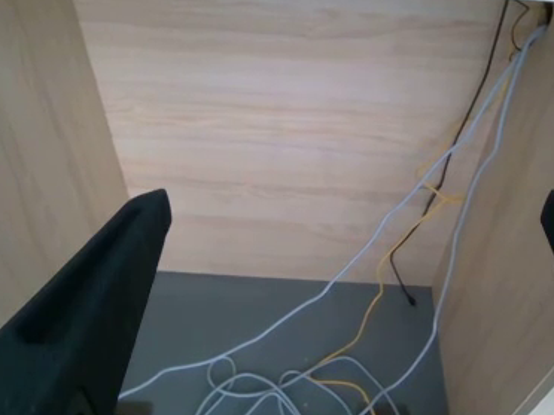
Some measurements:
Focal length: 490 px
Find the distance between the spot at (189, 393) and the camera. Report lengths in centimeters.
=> about 111.5cm
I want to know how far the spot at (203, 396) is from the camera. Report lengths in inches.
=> about 43.7in
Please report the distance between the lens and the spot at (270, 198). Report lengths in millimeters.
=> about 1120mm
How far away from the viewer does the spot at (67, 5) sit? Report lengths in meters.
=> about 0.855m
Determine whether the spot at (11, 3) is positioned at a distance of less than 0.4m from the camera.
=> no
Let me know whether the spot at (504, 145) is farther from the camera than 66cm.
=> yes
